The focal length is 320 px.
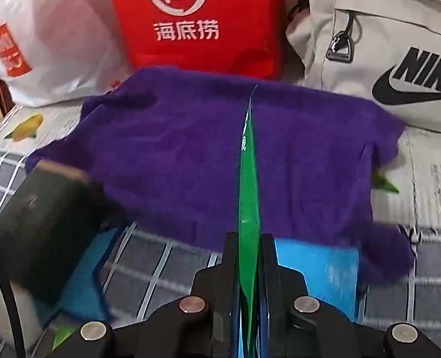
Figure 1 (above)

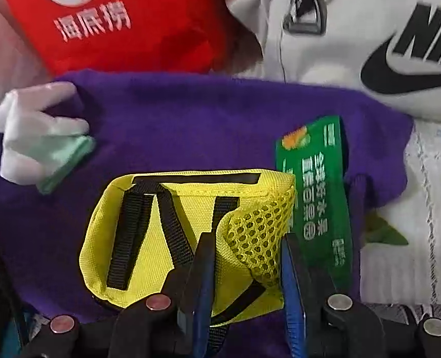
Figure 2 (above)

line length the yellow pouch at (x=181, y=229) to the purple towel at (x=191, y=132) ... 148 millimetres
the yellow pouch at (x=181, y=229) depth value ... 130 millimetres
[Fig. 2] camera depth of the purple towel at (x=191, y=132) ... 264 millimetres
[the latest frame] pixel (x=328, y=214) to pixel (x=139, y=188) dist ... 104 millimetres
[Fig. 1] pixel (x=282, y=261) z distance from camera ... 194 millimetres
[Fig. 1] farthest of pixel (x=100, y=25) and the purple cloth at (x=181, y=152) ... pixel (x=100, y=25)
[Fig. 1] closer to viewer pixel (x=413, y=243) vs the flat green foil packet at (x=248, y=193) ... the flat green foil packet at (x=248, y=193)
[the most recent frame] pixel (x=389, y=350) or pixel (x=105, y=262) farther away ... pixel (x=105, y=262)
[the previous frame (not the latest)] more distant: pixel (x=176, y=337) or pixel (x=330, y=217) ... pixel (x=330, y=217)
